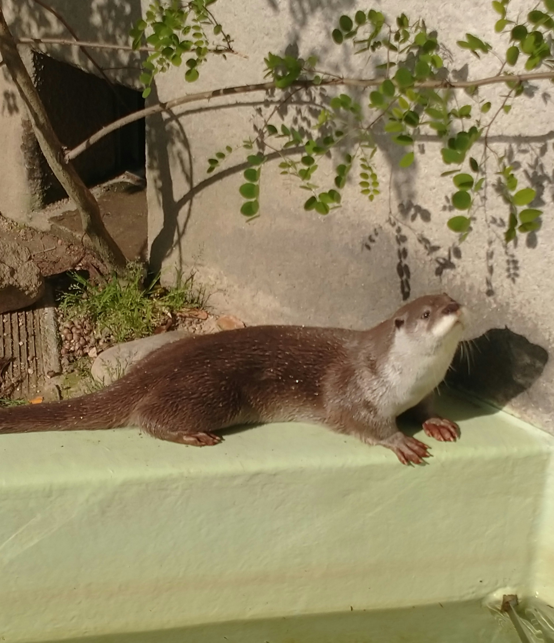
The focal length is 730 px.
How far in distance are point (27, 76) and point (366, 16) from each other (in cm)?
151

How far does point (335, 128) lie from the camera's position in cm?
230

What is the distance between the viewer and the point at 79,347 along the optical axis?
307 cm

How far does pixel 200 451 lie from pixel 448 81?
1.16m

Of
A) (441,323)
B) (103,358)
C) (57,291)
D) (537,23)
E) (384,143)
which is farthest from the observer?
(57,291)

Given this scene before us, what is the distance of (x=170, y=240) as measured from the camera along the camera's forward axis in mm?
3275

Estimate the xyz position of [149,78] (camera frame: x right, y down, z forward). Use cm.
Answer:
(-43, -81, 245)

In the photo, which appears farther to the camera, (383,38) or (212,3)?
(212,3)

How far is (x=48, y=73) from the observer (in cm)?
381

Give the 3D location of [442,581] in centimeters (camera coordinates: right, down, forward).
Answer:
(48, 75, 211)

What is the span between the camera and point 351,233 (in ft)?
7.80

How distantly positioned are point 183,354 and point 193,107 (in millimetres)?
1228

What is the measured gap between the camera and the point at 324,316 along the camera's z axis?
101 inches

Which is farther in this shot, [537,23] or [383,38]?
[383,38]

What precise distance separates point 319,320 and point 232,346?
572mm

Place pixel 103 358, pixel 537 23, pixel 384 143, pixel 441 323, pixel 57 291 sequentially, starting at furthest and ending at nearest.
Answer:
pixel 57 291, pixel 103 358, pixel 384 143, pixel 441 323, pixel 537 23

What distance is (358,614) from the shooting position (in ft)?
6.79

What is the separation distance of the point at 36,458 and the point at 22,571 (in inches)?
11.0

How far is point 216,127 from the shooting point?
280 centimetres

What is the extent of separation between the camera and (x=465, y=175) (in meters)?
1.62

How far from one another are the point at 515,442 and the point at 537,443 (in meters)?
0.06

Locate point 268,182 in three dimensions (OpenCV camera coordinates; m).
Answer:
(-0.03, -0.50, 2.62)

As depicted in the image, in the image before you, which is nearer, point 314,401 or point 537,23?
point 537,23
